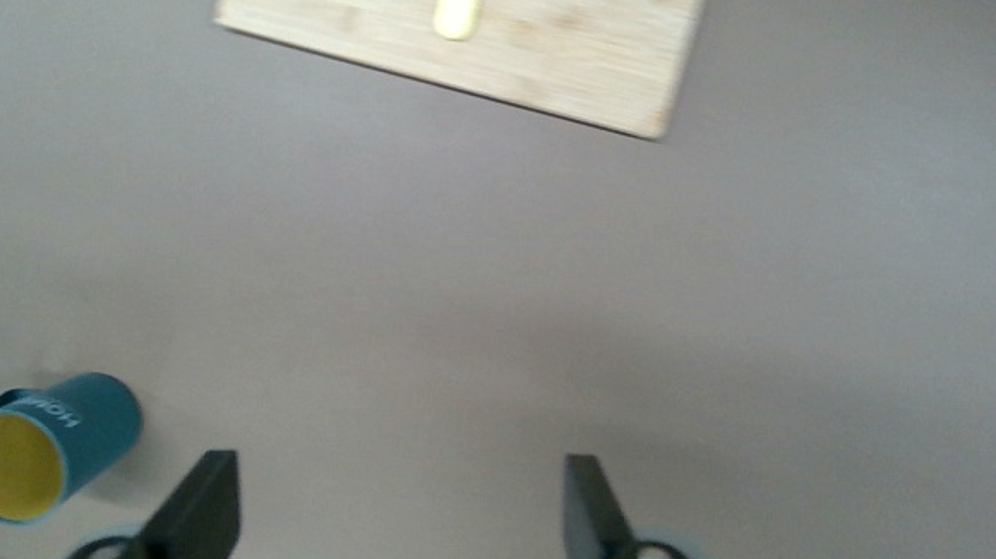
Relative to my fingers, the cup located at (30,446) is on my left.
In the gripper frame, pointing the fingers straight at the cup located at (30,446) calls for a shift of 11.5 inches to the left and 5.0 inches down.
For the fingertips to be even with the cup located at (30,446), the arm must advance 11.8 inches.
